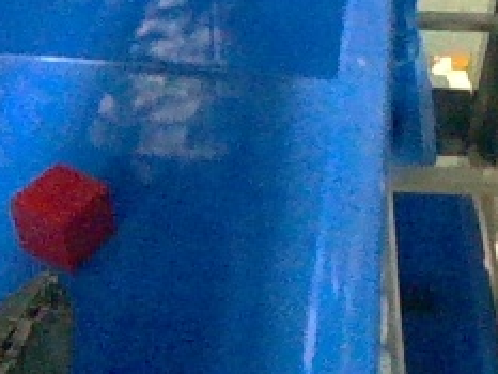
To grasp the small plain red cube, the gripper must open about 5.3 cm.
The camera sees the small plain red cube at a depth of 42.7 cm.
